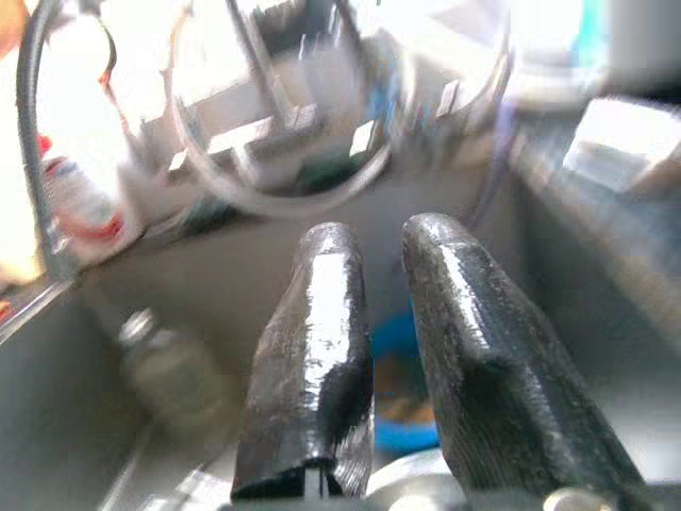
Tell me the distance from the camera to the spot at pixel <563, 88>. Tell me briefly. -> Around 34.4 cm.
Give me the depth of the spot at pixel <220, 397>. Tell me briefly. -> I'd say 52.0 cm.
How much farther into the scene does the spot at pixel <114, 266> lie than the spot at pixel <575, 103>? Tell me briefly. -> It's 16.8 cm deeper.
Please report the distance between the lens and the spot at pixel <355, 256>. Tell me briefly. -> 8.0 cm or so.
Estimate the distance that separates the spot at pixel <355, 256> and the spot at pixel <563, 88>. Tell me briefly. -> ~34.5 cm
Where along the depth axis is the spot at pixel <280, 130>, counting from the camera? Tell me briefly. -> It's about 41.8 cm away.
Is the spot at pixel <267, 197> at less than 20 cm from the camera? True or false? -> false
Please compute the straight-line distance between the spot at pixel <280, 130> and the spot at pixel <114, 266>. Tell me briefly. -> Best guess: 26.2 cm.
